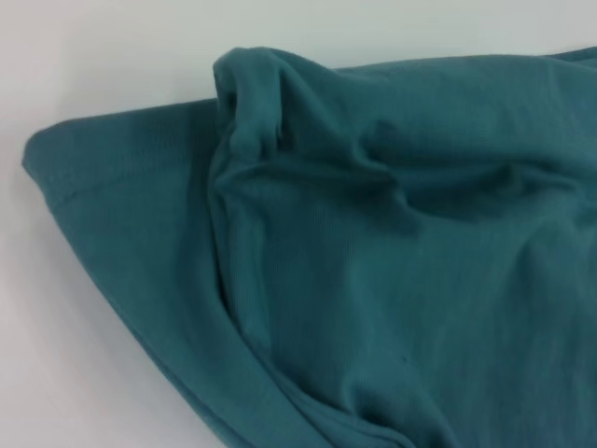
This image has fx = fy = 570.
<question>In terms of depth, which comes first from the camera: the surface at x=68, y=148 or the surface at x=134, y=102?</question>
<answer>The nearer one is the surface at x=68, y=148.</answer>
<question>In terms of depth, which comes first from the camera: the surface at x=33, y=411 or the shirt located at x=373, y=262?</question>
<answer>The nearer one is the surface at x=33, y=411.</answer>
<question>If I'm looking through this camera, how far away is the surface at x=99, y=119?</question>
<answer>About 200 mm from the camera.</answer>
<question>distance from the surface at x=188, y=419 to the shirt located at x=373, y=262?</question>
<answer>Estimated: 82 mm.</answer>
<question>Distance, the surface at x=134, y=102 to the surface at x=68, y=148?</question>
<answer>Around 40 mm, point to point.</answer>
